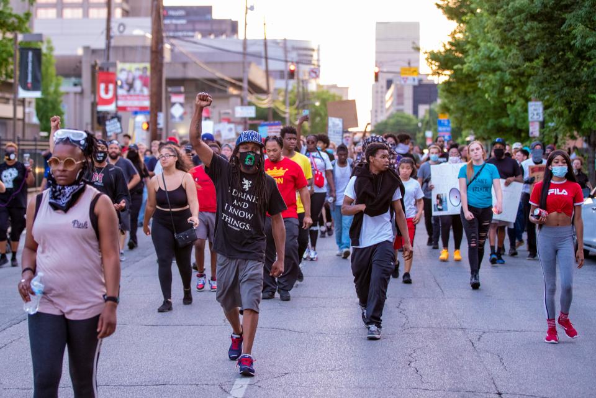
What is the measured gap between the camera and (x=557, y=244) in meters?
7.69

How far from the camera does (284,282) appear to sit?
995 cm

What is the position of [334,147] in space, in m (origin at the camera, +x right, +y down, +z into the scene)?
(0.92, -1.30, 20.67)

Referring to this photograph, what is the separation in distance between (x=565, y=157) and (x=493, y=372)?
2416mm

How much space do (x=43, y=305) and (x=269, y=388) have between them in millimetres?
2215

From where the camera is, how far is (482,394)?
589 centimetres

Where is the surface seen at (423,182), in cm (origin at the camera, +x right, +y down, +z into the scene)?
(239, -31, 1545)

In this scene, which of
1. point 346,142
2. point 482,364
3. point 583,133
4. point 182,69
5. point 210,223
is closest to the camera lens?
point 482,364

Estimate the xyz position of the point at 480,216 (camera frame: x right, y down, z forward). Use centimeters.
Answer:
(243, 23, 1088)

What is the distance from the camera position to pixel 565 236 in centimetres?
770

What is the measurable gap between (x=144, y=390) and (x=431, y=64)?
31.6 meters

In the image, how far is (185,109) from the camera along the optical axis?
77.2 metres

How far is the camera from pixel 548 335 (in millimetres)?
7586

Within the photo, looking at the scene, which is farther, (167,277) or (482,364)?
(167,277)

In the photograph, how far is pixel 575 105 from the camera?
1631 cm

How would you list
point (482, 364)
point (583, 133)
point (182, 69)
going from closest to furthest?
point (482, 364) → point (583, 133) → point (182, 69)

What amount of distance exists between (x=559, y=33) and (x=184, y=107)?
62384mm

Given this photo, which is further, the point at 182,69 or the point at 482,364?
the point at 182,69

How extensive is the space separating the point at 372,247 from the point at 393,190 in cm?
59

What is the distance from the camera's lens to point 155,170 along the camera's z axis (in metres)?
13.9

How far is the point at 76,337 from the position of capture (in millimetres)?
4371

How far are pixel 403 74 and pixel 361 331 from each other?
160 feet

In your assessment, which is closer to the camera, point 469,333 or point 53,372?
point 53,372
